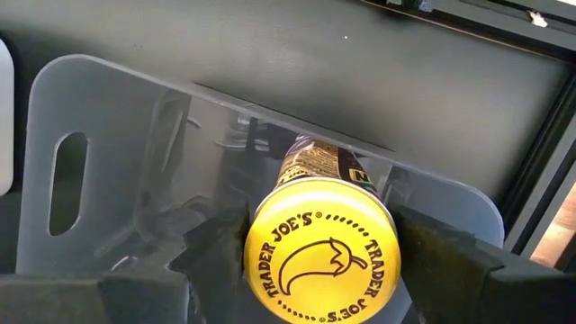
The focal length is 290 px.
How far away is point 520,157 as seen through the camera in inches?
7.50

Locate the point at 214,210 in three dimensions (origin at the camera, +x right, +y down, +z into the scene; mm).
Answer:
(-58, 33, 215)

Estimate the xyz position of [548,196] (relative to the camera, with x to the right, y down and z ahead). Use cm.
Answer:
(16.3, 2.0, 18.4)

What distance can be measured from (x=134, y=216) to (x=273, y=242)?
0.172m

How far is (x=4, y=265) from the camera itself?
241 millimetres

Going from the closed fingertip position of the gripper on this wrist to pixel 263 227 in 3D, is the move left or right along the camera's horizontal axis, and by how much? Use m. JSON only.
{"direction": "left", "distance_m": 0.019}

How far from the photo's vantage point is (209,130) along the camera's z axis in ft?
0.658

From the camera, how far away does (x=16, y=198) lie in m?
0.226

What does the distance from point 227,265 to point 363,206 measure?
42mm

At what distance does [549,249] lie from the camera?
8.08 inches

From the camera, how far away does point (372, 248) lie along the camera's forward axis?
84 mm

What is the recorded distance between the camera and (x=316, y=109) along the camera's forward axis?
0.193 m

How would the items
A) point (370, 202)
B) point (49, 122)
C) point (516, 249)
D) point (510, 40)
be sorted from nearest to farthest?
point (370, 202)
point (49, 122)
point (510, 40)
point (516, 249)

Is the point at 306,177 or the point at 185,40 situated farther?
the point at 185,40

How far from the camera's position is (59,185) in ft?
0.728

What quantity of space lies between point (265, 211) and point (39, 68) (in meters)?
0.219

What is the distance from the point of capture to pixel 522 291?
0.052 meters

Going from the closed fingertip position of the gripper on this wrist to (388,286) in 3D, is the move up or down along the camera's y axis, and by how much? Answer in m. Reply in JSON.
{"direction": "down", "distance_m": 0.018}

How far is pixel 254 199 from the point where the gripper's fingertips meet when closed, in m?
0.108

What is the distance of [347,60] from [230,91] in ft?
0.258

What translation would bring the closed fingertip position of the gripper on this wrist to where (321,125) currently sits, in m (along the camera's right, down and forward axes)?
(0.009, -0.045, 0.086)

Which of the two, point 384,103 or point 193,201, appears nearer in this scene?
point 384,103

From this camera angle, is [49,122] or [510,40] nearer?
[49,122]

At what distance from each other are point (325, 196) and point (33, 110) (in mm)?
124

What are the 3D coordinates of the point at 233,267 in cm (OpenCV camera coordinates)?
(-1.8, 3.1, 8.8)

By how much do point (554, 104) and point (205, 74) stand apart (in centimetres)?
22.3

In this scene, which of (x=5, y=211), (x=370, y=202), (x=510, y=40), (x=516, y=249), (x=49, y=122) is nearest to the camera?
(x=370, y=202)
